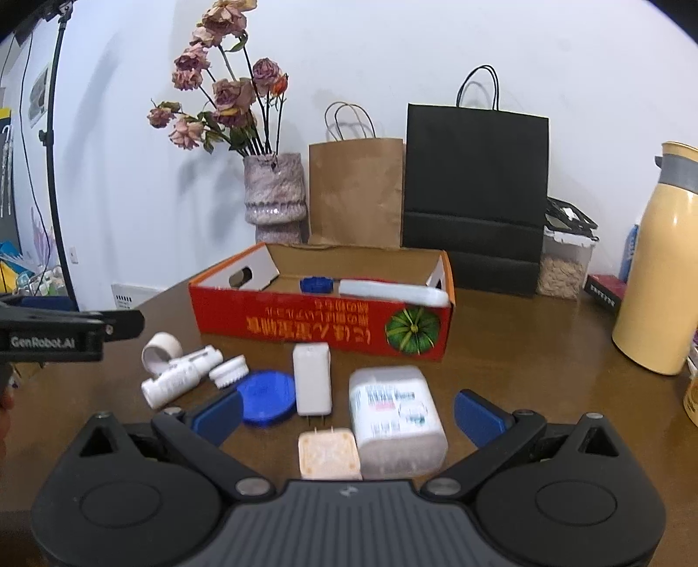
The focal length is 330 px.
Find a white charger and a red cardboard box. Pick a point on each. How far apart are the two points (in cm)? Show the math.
White charger: at (312, 380), depth ≈ 25.4 cm
Red cardboard box: at (306, 325), depth ≈ 36.9 cm
Offset in the image plane ≈ 4.5 cm
Depth offset = 36.9 - 25.4 = 11.5 cm
Distance = √(offset in the image plane² + depth offset²) = √(4.5² + 11.5²) = 12.3 cm
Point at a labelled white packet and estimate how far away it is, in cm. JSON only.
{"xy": [395, 419], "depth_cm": 21.8}
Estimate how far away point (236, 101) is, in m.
0.459
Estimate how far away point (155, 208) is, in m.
0.873
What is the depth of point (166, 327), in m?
0.433
